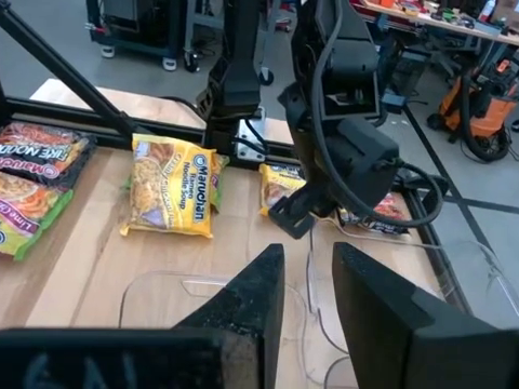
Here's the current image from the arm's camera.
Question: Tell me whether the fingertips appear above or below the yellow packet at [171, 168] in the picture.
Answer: In the picture, the fingertips are below the yellow packet at [171, 168].

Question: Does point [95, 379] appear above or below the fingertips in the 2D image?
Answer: In the 2D image, point [95, 379] is below the fingertips.

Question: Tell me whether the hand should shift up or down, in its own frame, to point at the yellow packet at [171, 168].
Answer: In the gripper's frame, pointing straight at the yellow packet at [171, 168] requires the gripper to move down.

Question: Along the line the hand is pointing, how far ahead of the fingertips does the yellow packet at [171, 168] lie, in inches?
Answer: 14.9 in from the fingertips.

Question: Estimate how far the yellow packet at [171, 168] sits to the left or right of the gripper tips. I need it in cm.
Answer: For the yellow packet at [171, 168]: 15.4 cm to the left.

